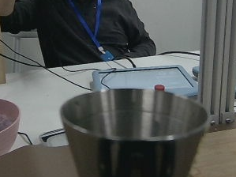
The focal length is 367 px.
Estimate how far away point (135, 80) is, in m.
1.095
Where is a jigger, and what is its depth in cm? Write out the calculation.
Pixel: (135, 164)
Edges: (73, 159), (193, 159)
Span in pixels = 193 - 73 = 120 px
True span ≈ 5.6 cm
Distance from the camera = focal length · true span / span in pixels = 367 · 5.6 / 120 = 17.1 cm
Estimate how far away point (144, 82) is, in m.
1.080
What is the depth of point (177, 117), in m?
0.191
